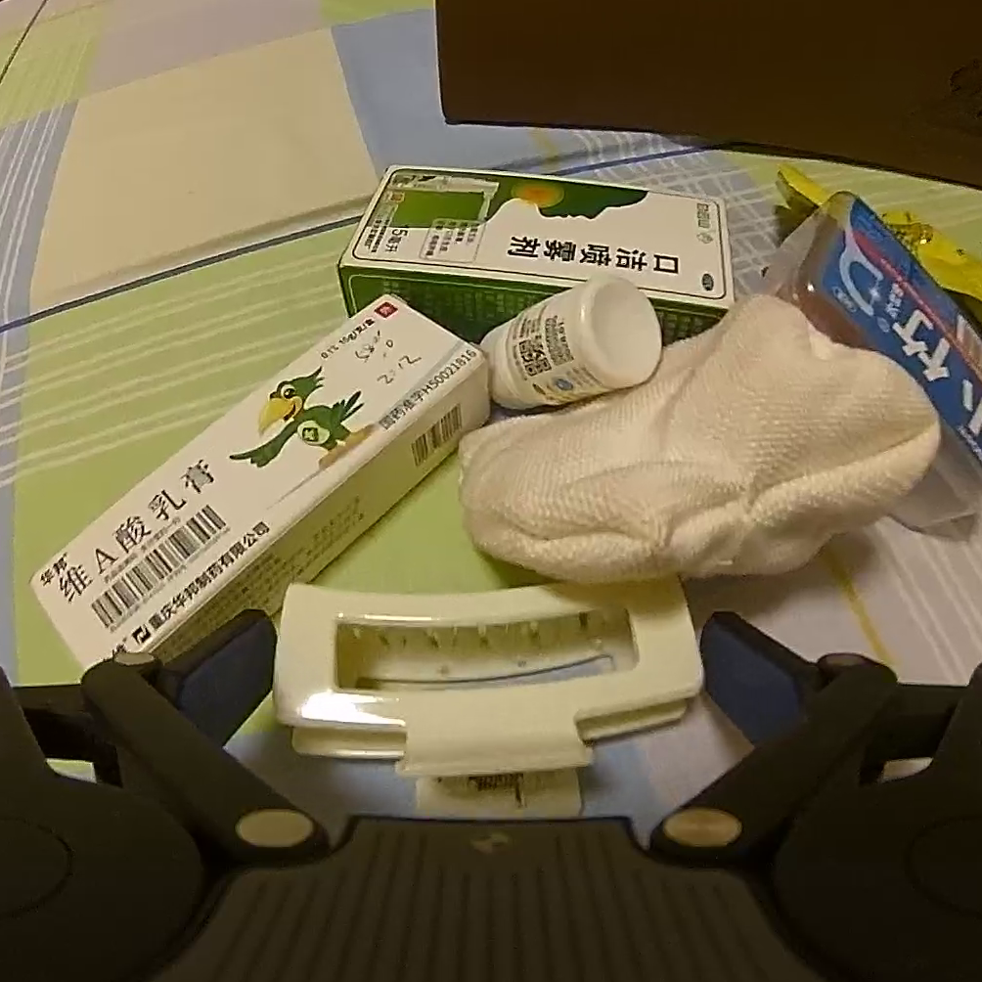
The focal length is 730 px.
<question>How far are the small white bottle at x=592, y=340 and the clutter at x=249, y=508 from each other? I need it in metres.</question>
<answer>0.088 m</answer>
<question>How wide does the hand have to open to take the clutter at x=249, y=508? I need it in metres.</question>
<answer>0.045 m</answer>
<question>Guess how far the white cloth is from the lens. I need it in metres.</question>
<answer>0.130 m</answer>
